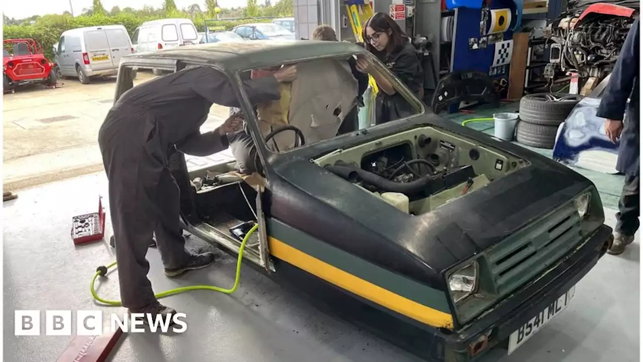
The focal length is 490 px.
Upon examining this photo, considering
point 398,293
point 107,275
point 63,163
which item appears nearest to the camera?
point 398,293

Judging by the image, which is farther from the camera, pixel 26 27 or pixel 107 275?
pixel 26 27

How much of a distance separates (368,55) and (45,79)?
1137 cm

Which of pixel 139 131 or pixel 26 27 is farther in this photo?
pixel 26 27

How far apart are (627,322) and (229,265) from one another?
7.85ft

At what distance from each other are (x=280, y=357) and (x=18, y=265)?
2302 millimetres

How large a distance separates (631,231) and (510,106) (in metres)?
4.40

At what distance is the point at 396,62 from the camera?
14.2ft

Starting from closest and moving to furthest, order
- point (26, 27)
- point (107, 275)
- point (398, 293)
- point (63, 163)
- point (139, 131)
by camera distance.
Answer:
1. point (398, 293)
2. point (139, 131)
3. point (107, 275)
4. point (63, 163)
5. point (26, 27)

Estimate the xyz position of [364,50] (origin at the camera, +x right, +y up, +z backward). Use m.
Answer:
(0.28, 0.85, -3.16)

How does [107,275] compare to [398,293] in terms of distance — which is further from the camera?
[107,275]

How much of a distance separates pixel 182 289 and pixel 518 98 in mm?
6498

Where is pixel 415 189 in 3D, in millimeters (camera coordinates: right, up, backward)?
(451, -42, -2346)

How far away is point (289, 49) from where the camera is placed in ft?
9.32

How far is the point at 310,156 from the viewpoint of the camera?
2531 millimetres

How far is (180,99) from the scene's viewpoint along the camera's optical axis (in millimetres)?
2662

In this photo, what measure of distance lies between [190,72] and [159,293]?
4.55 ft

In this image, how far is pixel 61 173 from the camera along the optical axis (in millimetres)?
5781

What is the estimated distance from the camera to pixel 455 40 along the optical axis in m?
6.77

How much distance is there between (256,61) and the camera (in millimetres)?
2674

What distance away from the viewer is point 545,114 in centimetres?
514

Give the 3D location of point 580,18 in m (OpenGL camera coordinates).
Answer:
(2.96, 1.86, -5.57)

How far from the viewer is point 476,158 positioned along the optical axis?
274cm
